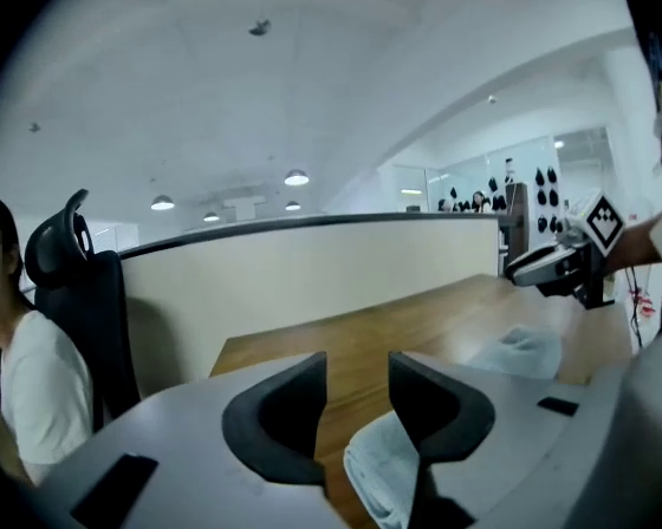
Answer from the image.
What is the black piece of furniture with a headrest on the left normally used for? It is normally used for sitting on.
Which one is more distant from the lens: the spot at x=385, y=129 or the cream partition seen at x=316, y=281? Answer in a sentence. Of the spot at x=385, y=129 and the cream partition seen at x=316, y=281, the one farther from the camera is the spot at x=385, y=129.
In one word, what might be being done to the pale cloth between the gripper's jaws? Folding
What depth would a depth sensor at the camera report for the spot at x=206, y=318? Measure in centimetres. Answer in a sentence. The distance from the camera to the spot at x=206, y=318 is 42 centimeters.
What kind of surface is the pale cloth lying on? It is lying on a brown wooden tabletop.
